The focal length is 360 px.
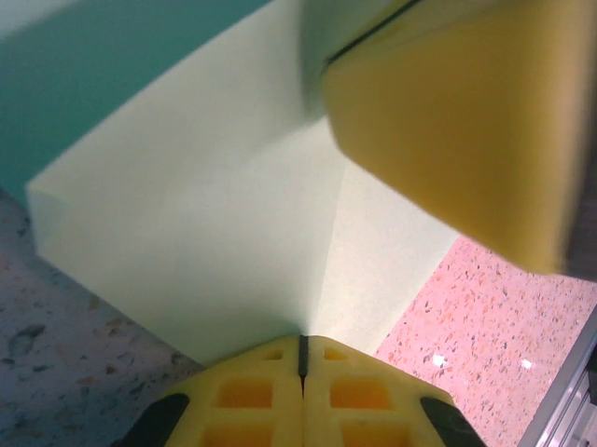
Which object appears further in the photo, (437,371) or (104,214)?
(437,371)

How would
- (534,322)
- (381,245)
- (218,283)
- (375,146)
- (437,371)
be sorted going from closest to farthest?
(375,146) → (218,283) → (381,245) → (437,371) → (534,322)

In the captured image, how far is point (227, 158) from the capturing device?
0.073m

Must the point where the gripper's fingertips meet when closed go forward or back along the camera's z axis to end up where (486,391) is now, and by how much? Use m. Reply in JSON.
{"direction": "forward", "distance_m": 0.076}

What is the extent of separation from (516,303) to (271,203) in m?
0.149

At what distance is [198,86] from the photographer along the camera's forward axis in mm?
68

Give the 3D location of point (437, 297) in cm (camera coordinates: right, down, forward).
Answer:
(5.0, 2.7, 13.1)

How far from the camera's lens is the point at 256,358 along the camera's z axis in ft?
0.249

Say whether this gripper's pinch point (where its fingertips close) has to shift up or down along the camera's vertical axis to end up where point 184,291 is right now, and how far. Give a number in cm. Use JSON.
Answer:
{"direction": "up", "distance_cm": 2.0}

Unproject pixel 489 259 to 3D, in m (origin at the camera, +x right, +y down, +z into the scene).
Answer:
(0.078, 0.015, 0.148)

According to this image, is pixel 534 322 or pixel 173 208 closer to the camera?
pixel 173 208

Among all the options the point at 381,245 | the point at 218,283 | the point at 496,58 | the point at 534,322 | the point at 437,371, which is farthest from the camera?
the point at 534,322

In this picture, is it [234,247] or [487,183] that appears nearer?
[487,183]

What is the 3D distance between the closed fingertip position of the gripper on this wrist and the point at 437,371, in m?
0.074

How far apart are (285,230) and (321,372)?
0.032 meters

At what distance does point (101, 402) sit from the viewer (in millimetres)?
69

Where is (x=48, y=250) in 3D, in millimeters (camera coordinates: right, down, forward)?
(-41, 4, 59)

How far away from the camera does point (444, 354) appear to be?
0.461ft

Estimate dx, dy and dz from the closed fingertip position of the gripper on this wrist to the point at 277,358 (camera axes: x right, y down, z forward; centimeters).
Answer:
(-0.6, -0.5, -1.5)

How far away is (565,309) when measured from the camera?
21.5 centimetres

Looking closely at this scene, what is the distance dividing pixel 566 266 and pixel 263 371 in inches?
2.10

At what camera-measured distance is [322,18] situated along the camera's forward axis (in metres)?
0.080

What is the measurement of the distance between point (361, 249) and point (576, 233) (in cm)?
6.3

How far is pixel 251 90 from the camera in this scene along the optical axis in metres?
0.074

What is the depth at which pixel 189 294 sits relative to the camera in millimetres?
74

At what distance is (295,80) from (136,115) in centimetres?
3.5
